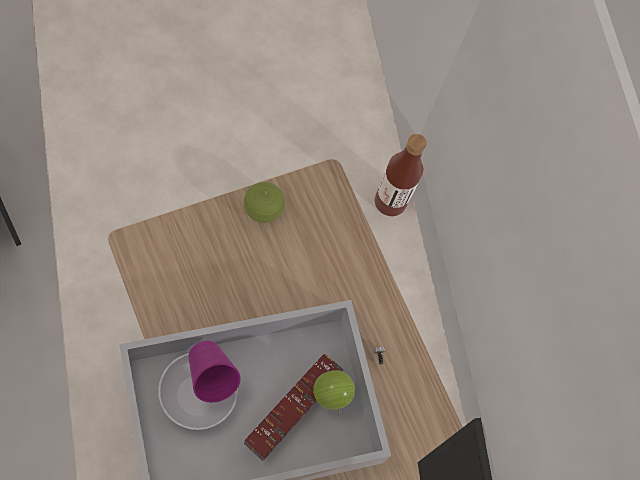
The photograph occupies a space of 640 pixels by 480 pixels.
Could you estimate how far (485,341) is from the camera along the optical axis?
8.131ft

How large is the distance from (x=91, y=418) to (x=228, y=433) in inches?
8.67

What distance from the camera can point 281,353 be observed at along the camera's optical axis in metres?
1.638

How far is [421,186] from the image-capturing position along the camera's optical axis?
2.818 metres

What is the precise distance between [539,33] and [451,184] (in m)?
0.715

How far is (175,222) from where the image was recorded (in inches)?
67.16

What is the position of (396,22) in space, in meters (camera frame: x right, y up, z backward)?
(0.236, 0.671, -3.018)

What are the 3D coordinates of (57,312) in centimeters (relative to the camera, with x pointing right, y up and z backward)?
(-68.6, -18.9, -255.5)

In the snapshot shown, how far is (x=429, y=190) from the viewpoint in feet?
9.151

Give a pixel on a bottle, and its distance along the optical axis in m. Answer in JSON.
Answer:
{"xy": [401, 177], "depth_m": 1.624}

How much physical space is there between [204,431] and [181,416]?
1.76 inches

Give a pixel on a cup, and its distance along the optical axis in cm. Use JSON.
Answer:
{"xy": [215, 377], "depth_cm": 156.0}

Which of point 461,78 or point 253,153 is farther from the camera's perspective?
point 461,78

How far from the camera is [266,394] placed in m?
1.609

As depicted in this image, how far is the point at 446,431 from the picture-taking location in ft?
5.330

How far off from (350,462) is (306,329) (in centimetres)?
25.2

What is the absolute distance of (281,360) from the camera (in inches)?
64.30

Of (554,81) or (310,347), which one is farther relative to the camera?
(554,81)
